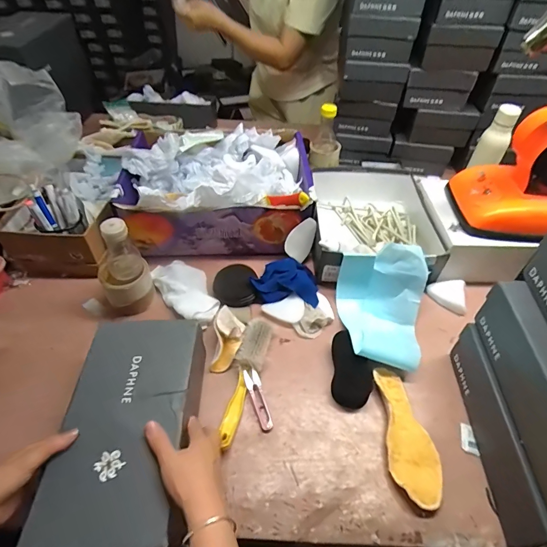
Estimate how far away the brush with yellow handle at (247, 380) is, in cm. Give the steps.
Edges: (261, 318), (222, 451)
True size ≈ 22.9 cm
Size in the image = √((261 - 222)² + (451 - 318)²) = 139 px
Focal length ≈ 370 px
Depth = focal length × true size / size in the image = 370 × 22.9 / 139 = 61.0 cm
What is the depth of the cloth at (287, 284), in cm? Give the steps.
Edges: (250, 283), (316, 283)
True size ≈ 13.3 cm
Size in the image = 316 - 250 = 66 px
Depth = focal length × true size / size in the image = 370 × 13.3 / 66 = 74.6 cm
